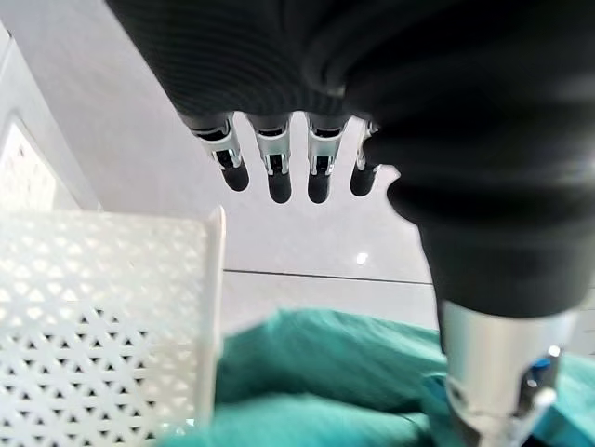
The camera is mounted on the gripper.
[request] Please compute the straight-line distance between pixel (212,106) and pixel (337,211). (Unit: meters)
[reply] 0.810 meters
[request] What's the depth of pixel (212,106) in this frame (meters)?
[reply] 0.074 meters
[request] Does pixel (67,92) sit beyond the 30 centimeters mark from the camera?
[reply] Yep
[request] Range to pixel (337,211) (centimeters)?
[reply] 87.3 centimeters
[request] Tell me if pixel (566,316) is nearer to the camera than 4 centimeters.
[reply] Nope
